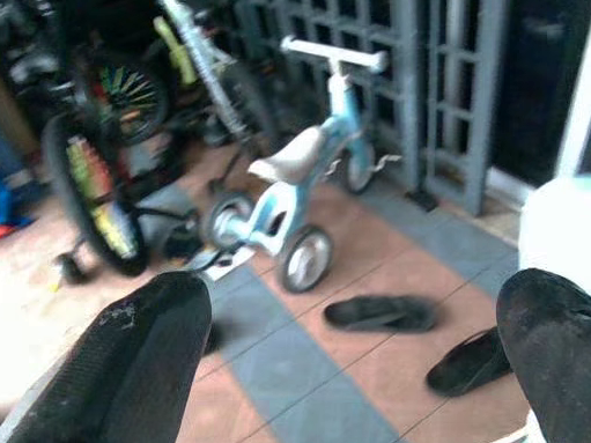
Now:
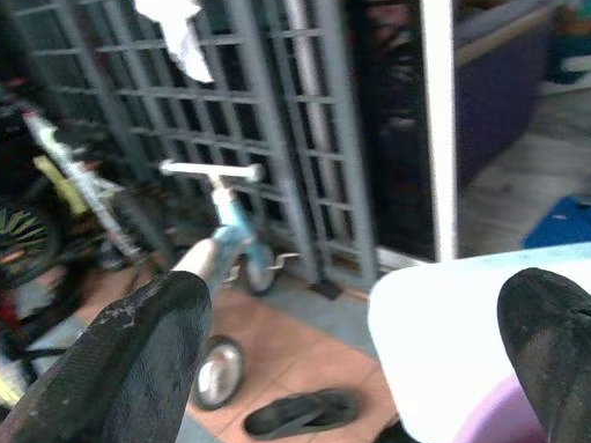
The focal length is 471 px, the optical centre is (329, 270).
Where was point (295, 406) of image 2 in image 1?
[375, 306]
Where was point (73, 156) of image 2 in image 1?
[193, 20]
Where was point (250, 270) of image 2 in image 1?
[350, 167]
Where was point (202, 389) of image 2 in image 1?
[291, 272]
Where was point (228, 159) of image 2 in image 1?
[349, 44]
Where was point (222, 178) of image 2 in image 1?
[340, 64]
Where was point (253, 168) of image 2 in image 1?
[379, 56]
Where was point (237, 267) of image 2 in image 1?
[338, 162]
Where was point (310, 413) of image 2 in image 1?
[389, 315]
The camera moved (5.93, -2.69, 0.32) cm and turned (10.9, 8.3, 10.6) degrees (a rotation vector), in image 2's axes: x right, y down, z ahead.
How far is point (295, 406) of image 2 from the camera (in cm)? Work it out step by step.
Same point in image 1: (375, 306)
Lens distortion: small
Corrected for the turn = (375, 306) rotated by (-10.9, -8.3, -10.6) degrees = (322, 395)
Disparity in x = 322 − 295 = 27 px
Pixels from centre = 322 − 329 = -7 px
Depth = (focal length × move right − pixels from centre × move ahead) / disparity = (471 × 5.93 − (-7) × 0.32) / 27 = (2793.03 − (-2.24)) / 27 = 2795.27 / 27 = 103.5 cm
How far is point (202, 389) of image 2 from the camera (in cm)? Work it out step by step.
Same point in image 1: (291, 272)
Lens distortion: small
Corrected for the turn = (291, 272) rotated by (-10.9, -8.3, -10.6) degrees = (229, 377)
Disparity in x = 229 − 202 = 27 px
Pixels from centre = 229 − 329 = -100 px
Depth = (focal length × move right − pixels from centre × move ahead) / disparity = (471 × 5.93 − (-100) × 0.32) / 27 = (2793.03 − (-32)) / 27 = 2825.03 / 27 = 104.6 cm
